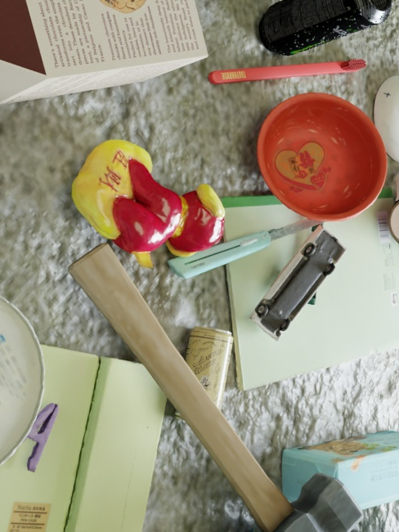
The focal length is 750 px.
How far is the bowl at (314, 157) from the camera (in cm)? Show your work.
Edges: (256, 157), (387, 157)
Actual span across the line of sight ≈ 12.7 cm
Apparent span = 387 − 256 = 131 px
Depth = focal length × actual span / apparent span = 750 × 12.7 / 131 = 72.7 cm
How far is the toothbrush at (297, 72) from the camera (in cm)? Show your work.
Edges: (208, 78), (366, 65)
Actual span across the line of sight ≈ 15.9 cm
Apparent span = √((366 − 208)² + (78 − 65)²) = 159 px
Depth = focal length × actual span / apparent span = 750 × 15.9 / 159 = 75.0 cm
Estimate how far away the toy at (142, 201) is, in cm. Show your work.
Edges: (80, 168), (215, 244)
Actual span across the line of sight ≈ 12.6 cm
Apparent span = √((215 − 80)² + (244 − 168)²) = 155 px
Depth = focal length × actual span / apparent span = 750 × 12.6 / 155 = 61.0 cm
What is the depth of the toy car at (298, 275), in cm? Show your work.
Edges: (335, 236), (263, 329)
Actual span across the line of sight ≈ 11.1 cm
Apparent span = √((335 − 263)² + (329 − 236)²) = 118 px
Depth = focal length × actual span / apparent span = 750 × 11.1 / 118 = 70.6 cm
